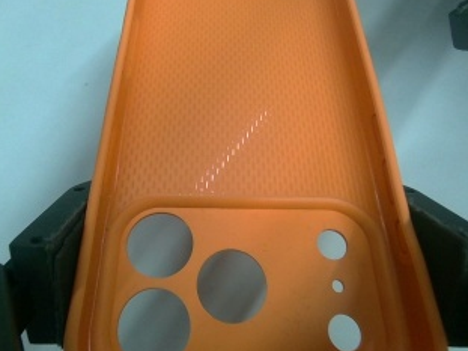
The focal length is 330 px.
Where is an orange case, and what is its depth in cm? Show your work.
Position in the image: (247, 148)
Opposite edges: (96, 175), (400, 176)
Span in pixels = √((400 − 96)² + (176 − 175)²) = 304 px
Physical span ≈ 7.5 cm
Depth = focal length × physical span ÷ span in pixels = 330 × 7.5 ÷ 304 = 8.1 cm
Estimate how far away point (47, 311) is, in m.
0.07
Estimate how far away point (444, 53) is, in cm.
18.3
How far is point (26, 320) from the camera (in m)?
0.07
